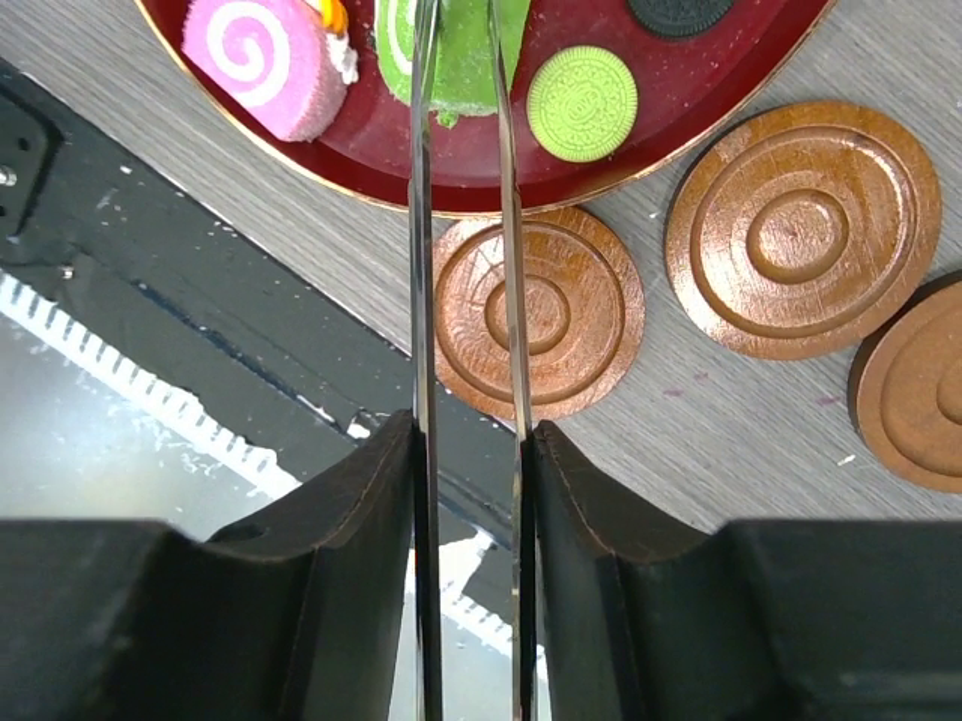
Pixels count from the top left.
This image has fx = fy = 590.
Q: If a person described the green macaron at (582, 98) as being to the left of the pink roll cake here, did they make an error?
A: yes
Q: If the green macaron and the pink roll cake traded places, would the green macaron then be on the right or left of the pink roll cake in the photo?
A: left
